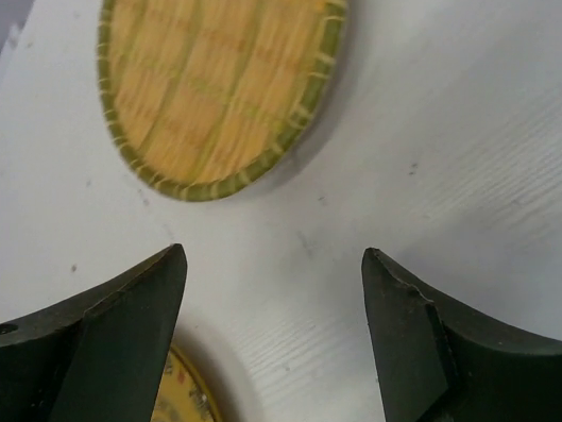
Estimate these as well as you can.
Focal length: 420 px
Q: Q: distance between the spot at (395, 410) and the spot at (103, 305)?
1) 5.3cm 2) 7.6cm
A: 2)
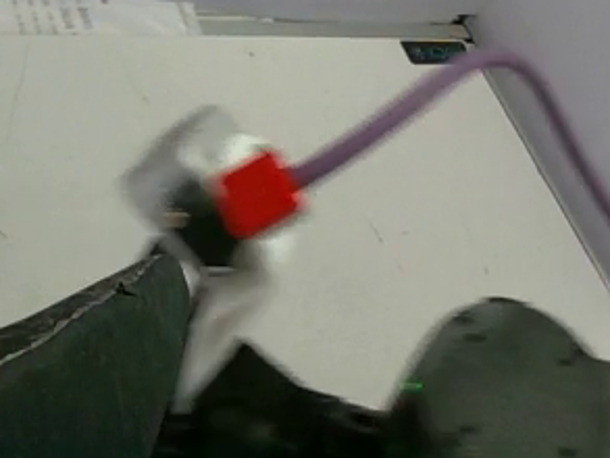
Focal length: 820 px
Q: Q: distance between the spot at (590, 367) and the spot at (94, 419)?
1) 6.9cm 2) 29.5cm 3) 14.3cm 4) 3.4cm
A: 3)
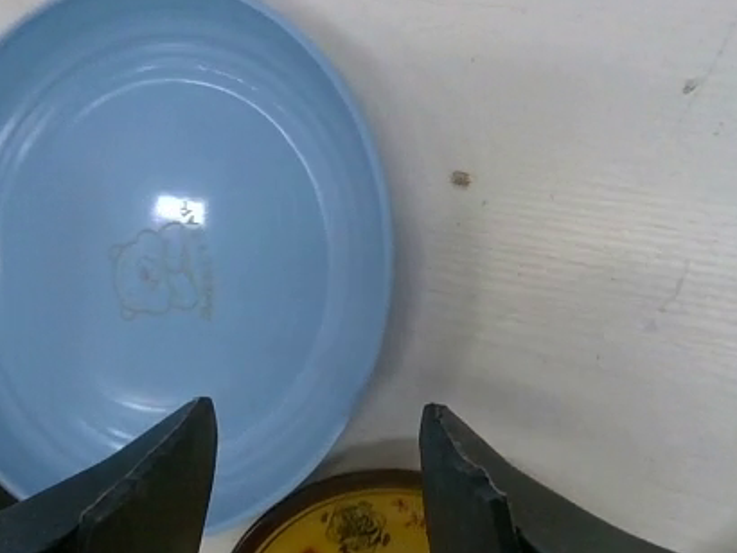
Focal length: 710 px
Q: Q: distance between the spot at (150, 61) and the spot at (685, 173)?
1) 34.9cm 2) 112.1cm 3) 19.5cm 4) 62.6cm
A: 3)
